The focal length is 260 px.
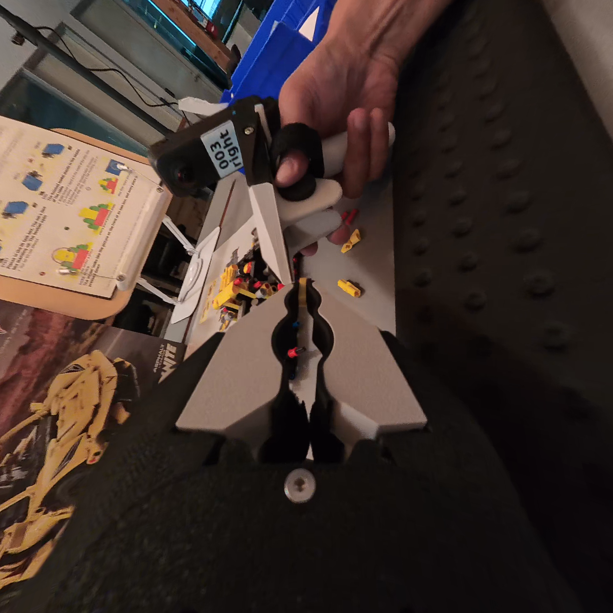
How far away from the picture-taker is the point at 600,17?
14.3cm

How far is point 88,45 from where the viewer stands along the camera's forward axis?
11.515 feet

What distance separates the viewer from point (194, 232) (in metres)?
3.476

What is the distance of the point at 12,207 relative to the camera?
16.60 inches

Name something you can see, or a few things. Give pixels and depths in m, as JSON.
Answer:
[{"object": "black studded mat", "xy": [514, 232], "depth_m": 0.115}, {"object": "instruction board", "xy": [73, 215], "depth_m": 0.447}]

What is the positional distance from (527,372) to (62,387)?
0.507 meters

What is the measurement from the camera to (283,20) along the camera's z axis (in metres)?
0.481

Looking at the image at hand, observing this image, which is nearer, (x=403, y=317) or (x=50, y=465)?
(x=403, y=317)

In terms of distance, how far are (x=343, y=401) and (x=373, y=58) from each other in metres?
0.247

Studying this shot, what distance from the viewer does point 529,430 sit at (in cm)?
9.0

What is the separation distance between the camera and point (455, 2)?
0.650ft

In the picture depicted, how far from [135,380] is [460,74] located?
53.0 centimetres

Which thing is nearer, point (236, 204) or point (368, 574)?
point (368, 574)

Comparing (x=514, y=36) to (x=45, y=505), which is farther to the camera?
(x=45, y=505)

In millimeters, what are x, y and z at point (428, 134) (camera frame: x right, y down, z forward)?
(86, -120, 180)

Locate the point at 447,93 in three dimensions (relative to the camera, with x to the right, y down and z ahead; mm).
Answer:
(97, -146, 177)

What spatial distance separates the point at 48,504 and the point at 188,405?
0.448 m

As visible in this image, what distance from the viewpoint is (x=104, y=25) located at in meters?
3.722
